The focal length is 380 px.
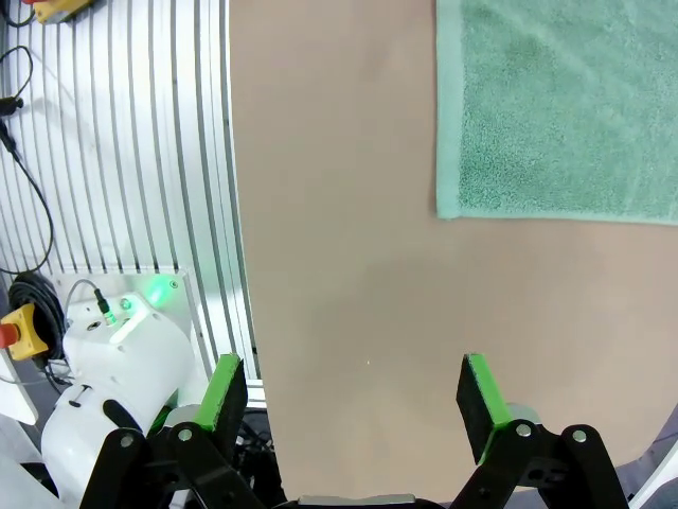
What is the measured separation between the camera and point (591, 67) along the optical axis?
228mm

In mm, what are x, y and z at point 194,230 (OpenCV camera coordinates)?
(-176, -35, 442)

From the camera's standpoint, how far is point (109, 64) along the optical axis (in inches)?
14.22

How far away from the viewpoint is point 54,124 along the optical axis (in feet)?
1.279

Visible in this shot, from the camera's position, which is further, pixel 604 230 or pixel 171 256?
pixel 171 256

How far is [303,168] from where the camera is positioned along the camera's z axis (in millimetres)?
275

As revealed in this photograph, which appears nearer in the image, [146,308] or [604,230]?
[604,230]

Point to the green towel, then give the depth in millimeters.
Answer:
[563,106], 244 millimeters

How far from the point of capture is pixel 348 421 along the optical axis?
0.378m

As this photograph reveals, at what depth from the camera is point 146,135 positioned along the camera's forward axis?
39.7 centimetres

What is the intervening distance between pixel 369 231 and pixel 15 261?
0.591m

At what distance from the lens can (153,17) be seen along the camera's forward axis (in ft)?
1.115

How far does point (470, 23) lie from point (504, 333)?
0.263 meters

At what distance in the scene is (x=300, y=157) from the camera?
0.271 metres

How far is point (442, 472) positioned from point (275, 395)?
0.774 feet

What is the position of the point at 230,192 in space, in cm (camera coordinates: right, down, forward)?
(-12.5, -7.6, 42.2)

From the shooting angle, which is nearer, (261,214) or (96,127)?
(261,214)

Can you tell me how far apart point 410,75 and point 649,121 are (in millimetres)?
221
